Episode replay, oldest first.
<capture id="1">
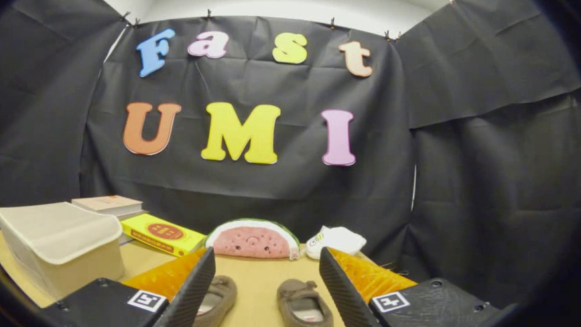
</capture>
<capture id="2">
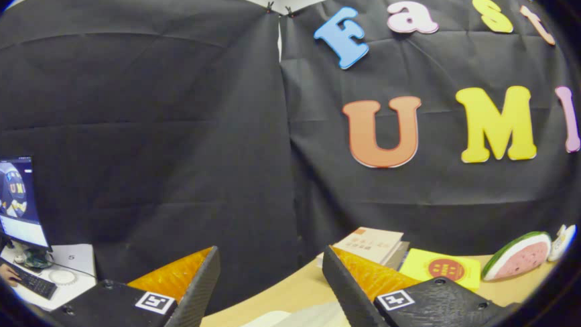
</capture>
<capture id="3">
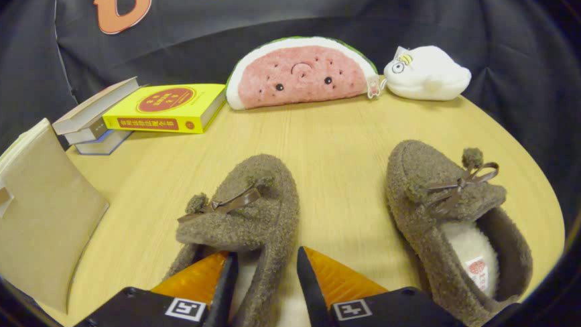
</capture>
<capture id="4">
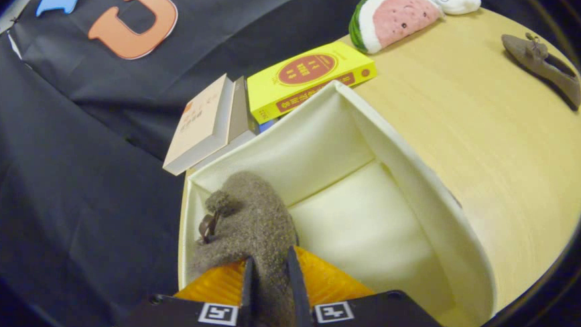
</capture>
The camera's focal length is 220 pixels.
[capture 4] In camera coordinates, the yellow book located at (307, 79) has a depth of 16.2in.
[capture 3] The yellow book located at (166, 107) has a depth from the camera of 15.0in.
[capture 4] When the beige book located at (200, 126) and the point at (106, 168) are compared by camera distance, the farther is the point at (106, 168).
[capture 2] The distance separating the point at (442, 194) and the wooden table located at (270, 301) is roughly 28.8in.
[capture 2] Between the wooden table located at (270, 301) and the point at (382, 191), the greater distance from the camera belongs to the point at (382, 191).
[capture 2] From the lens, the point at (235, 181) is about 33.8in away.
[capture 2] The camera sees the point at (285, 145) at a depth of 40.0in.
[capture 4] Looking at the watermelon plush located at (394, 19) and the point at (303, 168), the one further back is the watermelon plush located at (394, 19).
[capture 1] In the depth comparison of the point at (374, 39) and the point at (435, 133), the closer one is the point at (435, 133).
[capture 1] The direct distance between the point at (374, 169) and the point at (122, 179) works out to 51.0in.
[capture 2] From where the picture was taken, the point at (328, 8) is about 33.6in away.
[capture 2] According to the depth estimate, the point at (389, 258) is 19.9in from the camera.
